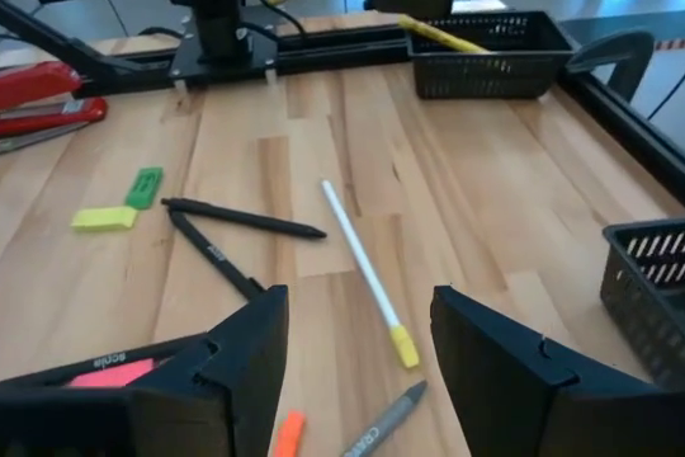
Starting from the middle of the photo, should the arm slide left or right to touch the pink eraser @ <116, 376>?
left
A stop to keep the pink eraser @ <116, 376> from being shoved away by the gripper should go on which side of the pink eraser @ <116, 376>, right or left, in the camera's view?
left
